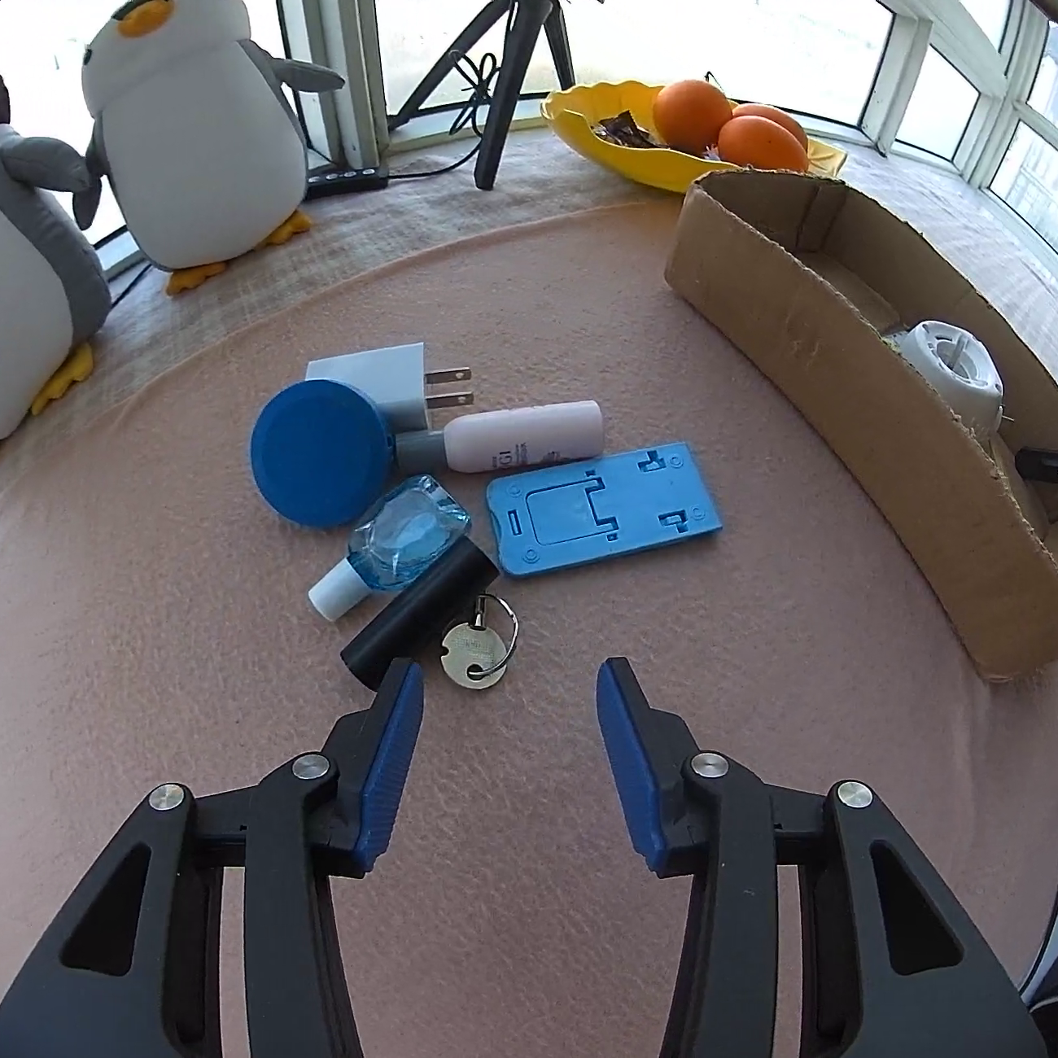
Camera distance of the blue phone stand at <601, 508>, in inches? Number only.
6.5

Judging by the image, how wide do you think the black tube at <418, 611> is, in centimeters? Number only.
1.7

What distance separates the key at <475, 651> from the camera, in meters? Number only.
0.146

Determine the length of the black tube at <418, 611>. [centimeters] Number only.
5.1

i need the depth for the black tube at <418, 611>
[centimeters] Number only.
13.9

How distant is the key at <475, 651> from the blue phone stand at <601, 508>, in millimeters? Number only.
63

